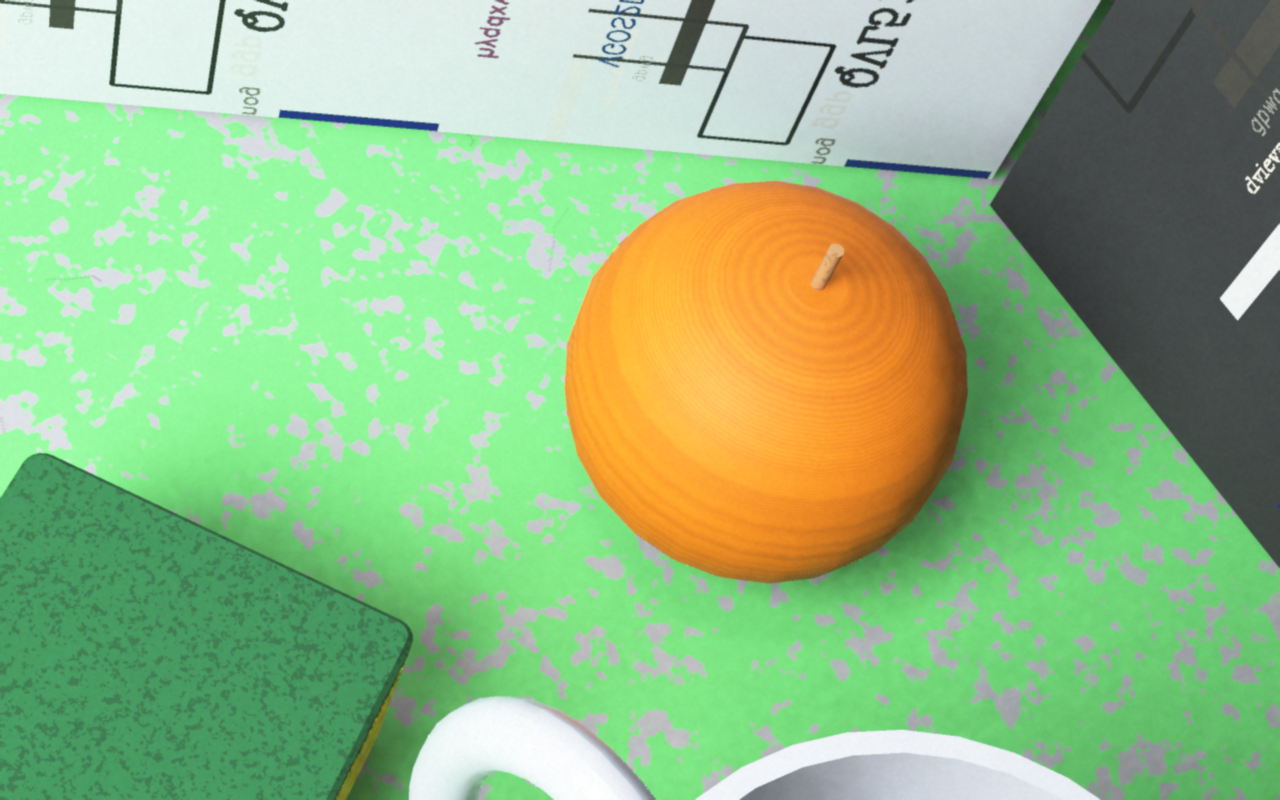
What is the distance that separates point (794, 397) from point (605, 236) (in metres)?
0.091

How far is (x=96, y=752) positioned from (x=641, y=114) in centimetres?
17.6

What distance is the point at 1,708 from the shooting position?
37.6 cm

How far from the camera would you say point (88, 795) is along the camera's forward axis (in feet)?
1.221

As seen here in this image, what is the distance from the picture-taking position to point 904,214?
510 mm

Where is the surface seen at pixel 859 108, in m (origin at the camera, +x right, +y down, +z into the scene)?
(0.042, -0.056, 0.494)

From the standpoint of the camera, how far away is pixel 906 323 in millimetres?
421

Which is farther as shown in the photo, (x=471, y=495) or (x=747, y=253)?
(x=471, y=495)

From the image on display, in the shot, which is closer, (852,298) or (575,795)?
(575,795)

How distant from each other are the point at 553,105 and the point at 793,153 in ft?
0.166

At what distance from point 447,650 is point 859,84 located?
135mm

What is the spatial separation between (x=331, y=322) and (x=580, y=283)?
4.8cm

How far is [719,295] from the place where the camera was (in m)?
0.415

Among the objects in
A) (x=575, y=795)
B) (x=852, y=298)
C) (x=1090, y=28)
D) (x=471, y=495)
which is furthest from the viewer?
(x=1090, y=28)

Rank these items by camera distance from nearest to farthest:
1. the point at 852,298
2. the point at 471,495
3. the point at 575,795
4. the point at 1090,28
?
the point at 575,795 → the point at 852,298 → the point at 471,495 → the point at 1090,28

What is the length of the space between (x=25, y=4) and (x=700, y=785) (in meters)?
0.180

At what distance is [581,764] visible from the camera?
32.7 cm

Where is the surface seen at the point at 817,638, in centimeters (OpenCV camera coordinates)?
(3.1, 4.2, 45.8)

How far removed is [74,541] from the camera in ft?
1.284

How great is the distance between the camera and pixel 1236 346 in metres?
0.471

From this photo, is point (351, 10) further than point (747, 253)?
Yes

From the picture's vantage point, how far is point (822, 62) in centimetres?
48.1

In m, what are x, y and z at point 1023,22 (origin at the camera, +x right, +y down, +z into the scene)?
(0.070, -0.069, 0.474)
